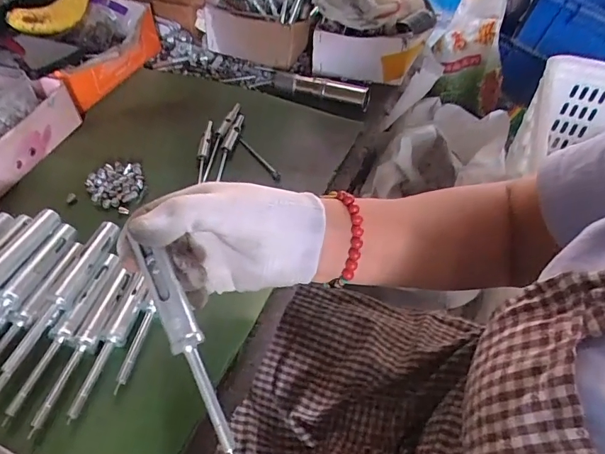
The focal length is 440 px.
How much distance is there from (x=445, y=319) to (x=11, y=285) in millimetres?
427

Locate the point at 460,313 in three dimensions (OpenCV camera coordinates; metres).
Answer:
(0.178, 0.098, 0.509)

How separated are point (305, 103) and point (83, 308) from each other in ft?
1.15

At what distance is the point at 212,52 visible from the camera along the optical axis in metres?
0.62

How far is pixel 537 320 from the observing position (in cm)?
23.5

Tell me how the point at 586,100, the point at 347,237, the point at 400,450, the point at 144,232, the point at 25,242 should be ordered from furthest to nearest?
the point at 586,100, the point at 400,450, the point at 25,242, the point at 347,237, the point at 144,232

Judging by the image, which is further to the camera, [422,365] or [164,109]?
[164,109]

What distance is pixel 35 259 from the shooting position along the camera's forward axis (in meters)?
0.35

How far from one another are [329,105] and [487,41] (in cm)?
69.5

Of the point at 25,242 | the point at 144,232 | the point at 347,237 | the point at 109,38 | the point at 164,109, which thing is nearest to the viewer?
the point at 144,232

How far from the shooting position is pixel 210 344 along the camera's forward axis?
0.33 meters

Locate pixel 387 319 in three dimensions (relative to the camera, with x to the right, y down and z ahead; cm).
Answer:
(9.5, 10.4, 50.2)

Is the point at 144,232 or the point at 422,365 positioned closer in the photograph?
the point at 144,232

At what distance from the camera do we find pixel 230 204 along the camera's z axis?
261 mm

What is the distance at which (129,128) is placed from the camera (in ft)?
1.71

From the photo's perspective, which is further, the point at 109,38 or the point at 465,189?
the point at 109,38

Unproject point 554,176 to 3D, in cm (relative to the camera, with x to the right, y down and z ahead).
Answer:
(17.6, -3.5, 31.5)

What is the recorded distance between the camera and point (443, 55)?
106.2 cm

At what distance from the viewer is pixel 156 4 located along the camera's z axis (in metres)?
0.64

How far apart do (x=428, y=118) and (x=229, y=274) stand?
92.9 centimetres

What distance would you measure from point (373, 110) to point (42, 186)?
15.19 inches

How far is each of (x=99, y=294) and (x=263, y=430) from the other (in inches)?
8.81

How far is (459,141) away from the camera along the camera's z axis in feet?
2.54
